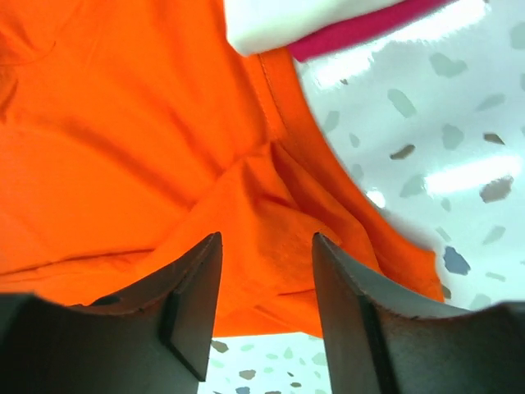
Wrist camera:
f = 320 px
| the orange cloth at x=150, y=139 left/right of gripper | left |
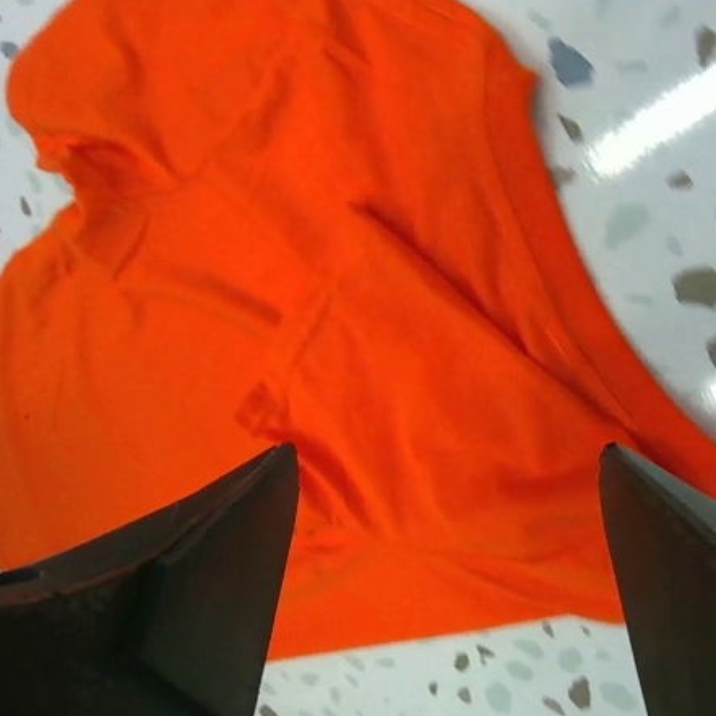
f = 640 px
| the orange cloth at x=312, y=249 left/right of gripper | left |
